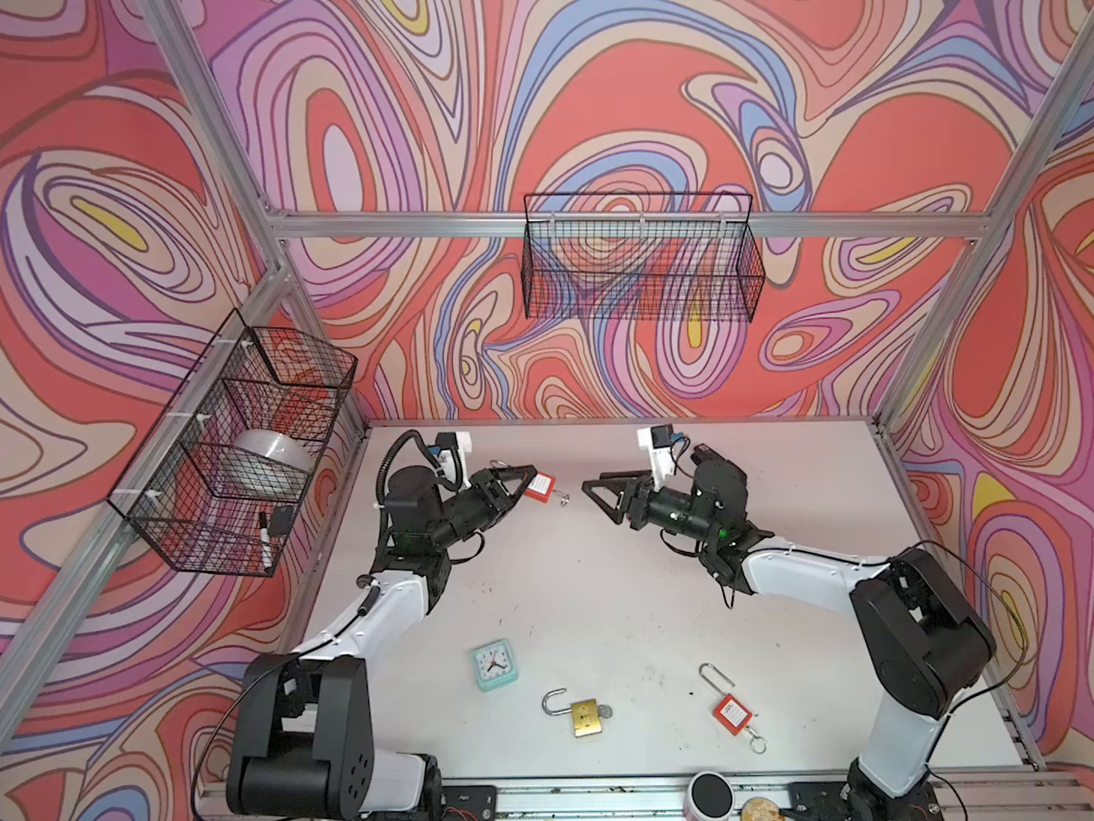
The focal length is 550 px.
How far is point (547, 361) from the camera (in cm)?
116.2
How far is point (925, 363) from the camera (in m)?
1.148
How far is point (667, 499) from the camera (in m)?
0.772
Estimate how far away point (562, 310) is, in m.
1.077
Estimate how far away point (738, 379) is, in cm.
121.0
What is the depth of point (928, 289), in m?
1.054
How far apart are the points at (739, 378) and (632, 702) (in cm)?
71.3
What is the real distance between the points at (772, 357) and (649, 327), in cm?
27.9
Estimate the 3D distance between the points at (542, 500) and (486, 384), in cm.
48.1
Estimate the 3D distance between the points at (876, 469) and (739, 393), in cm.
33.2
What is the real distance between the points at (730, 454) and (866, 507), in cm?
28.9
